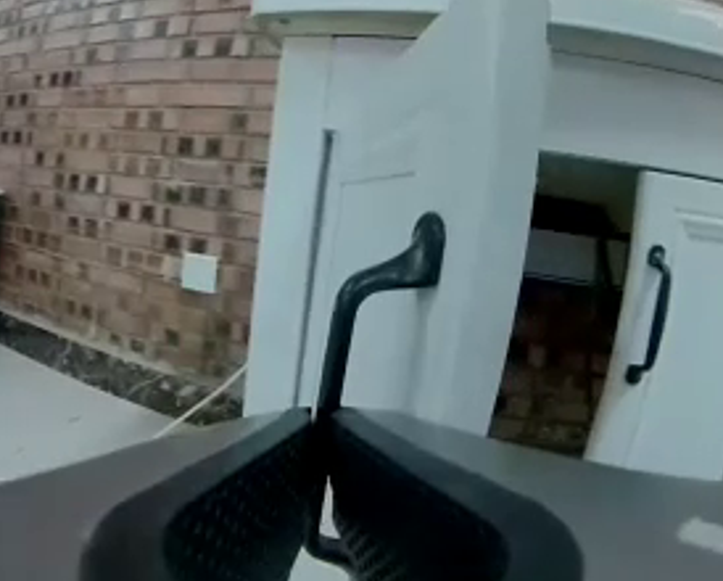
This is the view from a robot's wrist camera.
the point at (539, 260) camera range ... 74.5 centimeters
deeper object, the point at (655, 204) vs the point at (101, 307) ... the point at (101, 307)
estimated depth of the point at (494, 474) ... 8.0 centimeters
